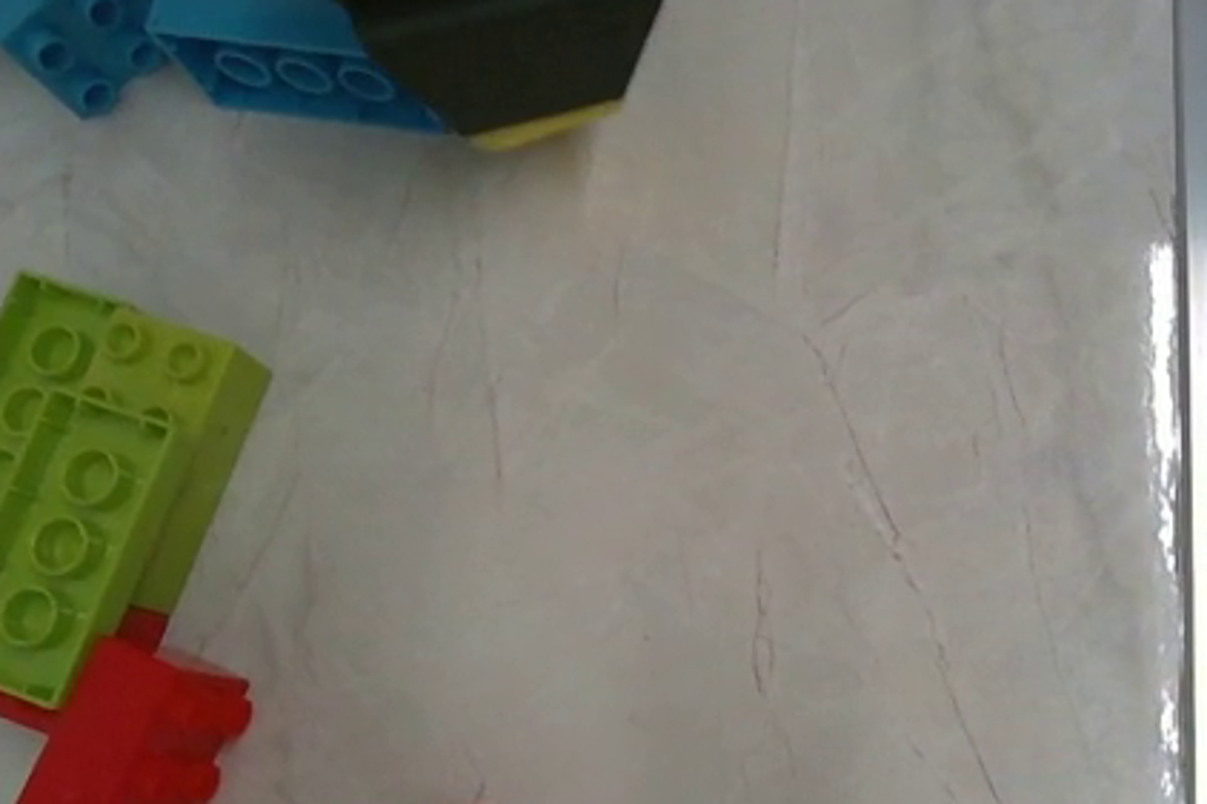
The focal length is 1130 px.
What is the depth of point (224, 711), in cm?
24.5
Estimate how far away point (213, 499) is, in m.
0.27
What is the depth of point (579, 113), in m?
0.24
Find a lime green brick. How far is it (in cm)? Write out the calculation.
Pixel: (87, 499)
Endpoints: (4, 690), (123, 411)
Apparent span = sqrt((123 - 4)^2 + (690 - 411)^2) = 303 px
Real span ≈ 6.5 cm
Distance from the camera = focal length * real span / apparent span = 1130 * 6.5 / 303 = 24.2 cm
